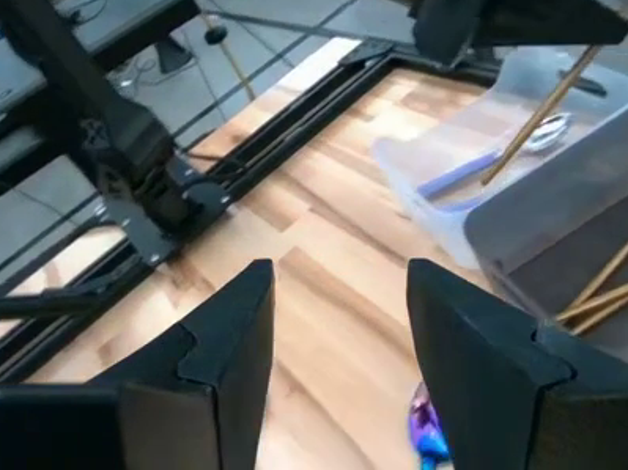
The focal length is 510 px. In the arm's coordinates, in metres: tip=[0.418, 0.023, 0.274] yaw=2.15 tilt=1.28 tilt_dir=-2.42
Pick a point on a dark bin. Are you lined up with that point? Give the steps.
Dark bin: at (619, 244)
Going straight down, the gripper lands: below the image
Offset right in the image ≈ 0.133 m
Offset up in the image ≈ 0.209 m
Image right, in the arm's axes = (cos(yaw), sin(yaw)) = (cos(2.15), sin(2.15)) = (-0.547, 0.837)
Image up, in the arm's axes = (-sin(yaw), cos(yaw)) = (-0.837, -0.547)
Move = offset right * image right + offset up * image up = 0.133 * (-0.547, 0.837) + 0.209 * (-0.837, -0.547) = (-0.248, -0.003) m
Target = tip + move = (0.418, 0.023) + (-0.248, -0.003) = (0.170, 0.020) m
Distance to move = sqrt((-0.248)^2 + (-0.003)^2) = 0.248 m
Lined up (within 0.02 m)? 0.248 >= 0.02, so no
